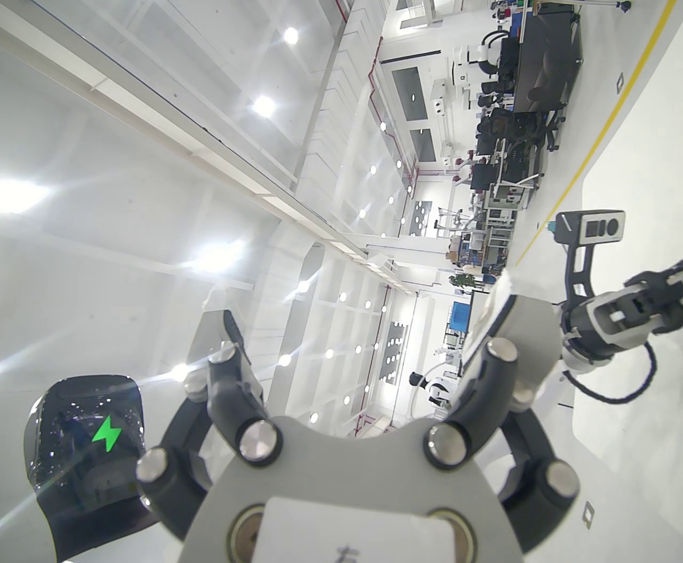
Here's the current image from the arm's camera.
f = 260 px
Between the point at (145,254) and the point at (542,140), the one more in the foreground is the point at (145,254).
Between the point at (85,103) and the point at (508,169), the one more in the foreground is the point at (85,103).
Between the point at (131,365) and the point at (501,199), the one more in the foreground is the point at (131,365).
